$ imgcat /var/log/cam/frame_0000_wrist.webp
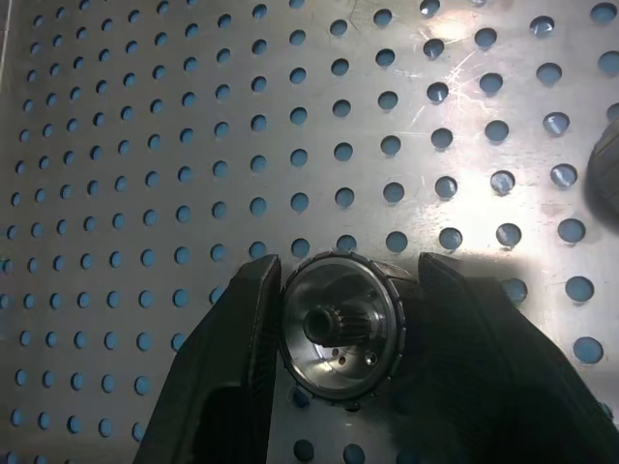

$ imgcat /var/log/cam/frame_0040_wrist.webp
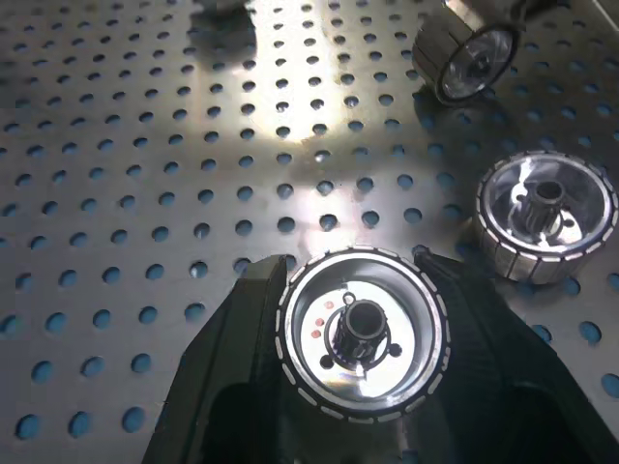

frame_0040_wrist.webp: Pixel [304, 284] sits 8.9 centimeters from the camera.
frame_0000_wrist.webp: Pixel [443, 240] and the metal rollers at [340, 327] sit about 4.3 centimeters from each other.
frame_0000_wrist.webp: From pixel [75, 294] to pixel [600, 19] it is 19.8 centimeters.
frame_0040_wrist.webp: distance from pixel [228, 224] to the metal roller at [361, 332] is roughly 6.7 centimeters
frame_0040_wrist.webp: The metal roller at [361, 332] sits 8.6 centimeters from the camera.
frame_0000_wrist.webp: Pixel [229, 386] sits 6.1 centimeters from the camera.
